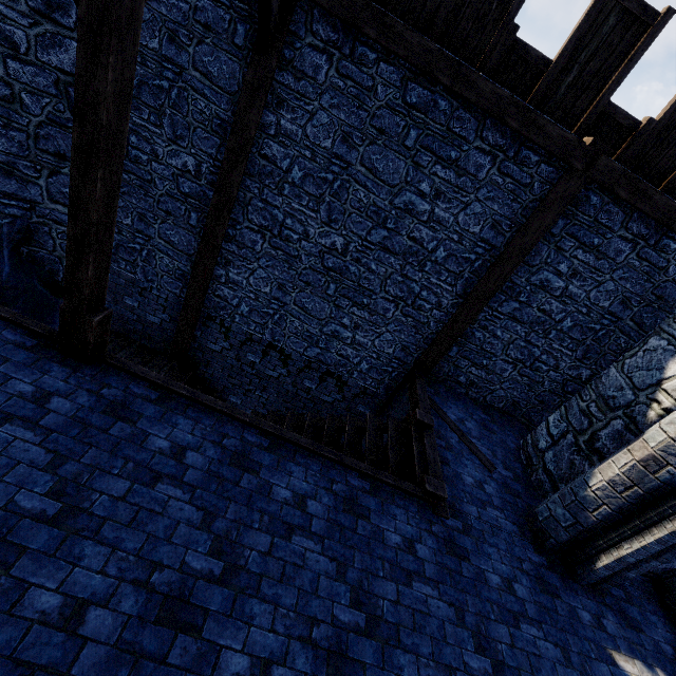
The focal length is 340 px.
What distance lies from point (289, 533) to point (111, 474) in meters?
1.89

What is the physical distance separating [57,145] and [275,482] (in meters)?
5.52

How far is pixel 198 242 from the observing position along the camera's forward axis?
6.80 m

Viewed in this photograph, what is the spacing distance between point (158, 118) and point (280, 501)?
6390 mm

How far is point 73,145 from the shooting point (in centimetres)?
282

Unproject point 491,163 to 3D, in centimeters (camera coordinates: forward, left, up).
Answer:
(556, -253, 288)

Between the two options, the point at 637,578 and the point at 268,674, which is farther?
the point at 637,578

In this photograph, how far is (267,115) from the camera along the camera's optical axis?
557cm

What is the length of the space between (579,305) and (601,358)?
4.73 feet

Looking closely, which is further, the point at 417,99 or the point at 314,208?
the point at 314,208

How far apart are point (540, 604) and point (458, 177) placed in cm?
635

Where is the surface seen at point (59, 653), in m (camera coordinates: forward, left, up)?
(2.32, 1.91, -2.16)

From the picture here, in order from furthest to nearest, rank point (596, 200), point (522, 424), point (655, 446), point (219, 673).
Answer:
point (522, 424) > point (596, 200) > point (655, 446) > point (219, 673)

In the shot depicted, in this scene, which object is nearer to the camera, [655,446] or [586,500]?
[655,446]

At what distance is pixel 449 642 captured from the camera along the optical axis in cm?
353

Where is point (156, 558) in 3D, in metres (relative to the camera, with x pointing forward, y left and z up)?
(2.96, 1.59, -1.93)

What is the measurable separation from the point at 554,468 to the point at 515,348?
7.89 ft

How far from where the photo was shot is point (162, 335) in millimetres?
8055

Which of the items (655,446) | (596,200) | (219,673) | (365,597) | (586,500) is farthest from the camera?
(596,200)

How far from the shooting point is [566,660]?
13.0 ft

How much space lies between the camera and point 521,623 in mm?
4070

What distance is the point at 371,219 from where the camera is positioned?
621cm

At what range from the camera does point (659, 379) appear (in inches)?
204
